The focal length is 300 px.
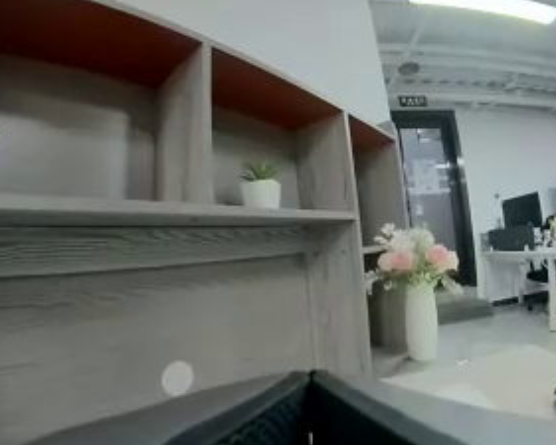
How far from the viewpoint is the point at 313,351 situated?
597 millimetres

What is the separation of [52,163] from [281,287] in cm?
42.0

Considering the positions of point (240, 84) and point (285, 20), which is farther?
point (285, 20)

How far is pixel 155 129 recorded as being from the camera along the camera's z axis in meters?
0.418

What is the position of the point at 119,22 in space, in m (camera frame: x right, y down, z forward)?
(-0.177, -0.219, 0.277)

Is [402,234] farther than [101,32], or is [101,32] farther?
[402,234]

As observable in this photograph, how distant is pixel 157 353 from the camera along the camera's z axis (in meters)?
0.380

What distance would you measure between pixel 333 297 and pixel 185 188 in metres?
0.359

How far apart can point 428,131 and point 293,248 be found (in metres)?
3.749

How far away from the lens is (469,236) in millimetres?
3322

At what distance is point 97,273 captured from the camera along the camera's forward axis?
340 mm

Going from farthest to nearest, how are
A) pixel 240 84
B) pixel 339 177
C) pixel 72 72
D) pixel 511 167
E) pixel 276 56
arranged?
pixel 511 167 > pixel 276 56 > pixel 339 177 > pixel 240 84 > pixel 72 72

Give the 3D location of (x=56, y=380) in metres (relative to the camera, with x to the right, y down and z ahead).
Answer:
(-0.263, 0.182, 0.285)

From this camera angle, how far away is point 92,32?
11.08 inches

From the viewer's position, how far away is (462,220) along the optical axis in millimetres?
3393

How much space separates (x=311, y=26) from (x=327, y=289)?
85.5cm

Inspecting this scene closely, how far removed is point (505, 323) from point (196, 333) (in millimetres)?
3447

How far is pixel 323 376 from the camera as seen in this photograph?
0.329 ft

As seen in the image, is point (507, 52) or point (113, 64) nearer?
point (113, 64)

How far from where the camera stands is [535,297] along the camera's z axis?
9.851 ft

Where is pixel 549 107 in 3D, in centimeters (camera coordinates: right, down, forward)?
(376.4, -165.7, 309.0)

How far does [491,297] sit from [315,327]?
12.357ft

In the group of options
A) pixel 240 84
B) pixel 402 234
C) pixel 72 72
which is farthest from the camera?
pixel 402 234
